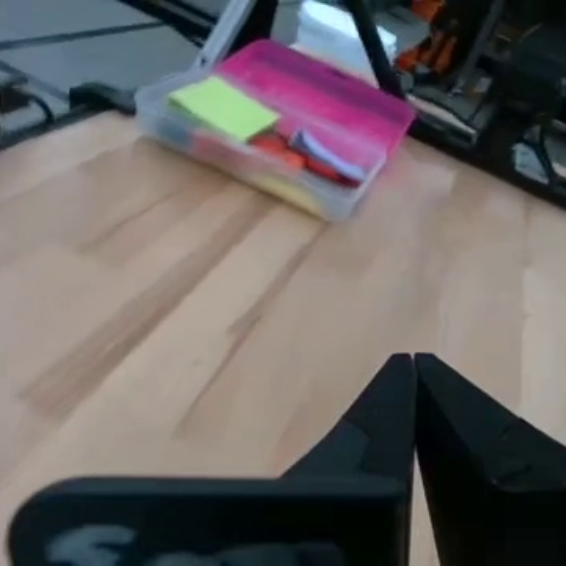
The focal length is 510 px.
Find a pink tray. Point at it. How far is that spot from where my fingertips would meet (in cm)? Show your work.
Where the fingertips would meet: at (409, 373), depth ≈ 10.9 cm
Pink tray: at (286, 77), depth ≈ 62.7 cm
Forward = object depth - fingertip depth = 62.7 - 10.9 = 51.8 cm
Right of the fingertips ≈ -10.0 cm
Down from the fingertips ≈ -27.7 cm
Straight-line distance = √(forward² + right² + down²) = √(51.8² + (-10.0)² + (-27.7)²) = 59.6 cm
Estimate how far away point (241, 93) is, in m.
0.49
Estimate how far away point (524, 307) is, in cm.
45.5
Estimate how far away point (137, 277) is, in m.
0.32
